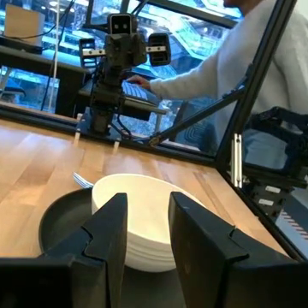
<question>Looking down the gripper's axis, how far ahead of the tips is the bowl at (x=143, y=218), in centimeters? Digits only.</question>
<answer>22.0</answer>
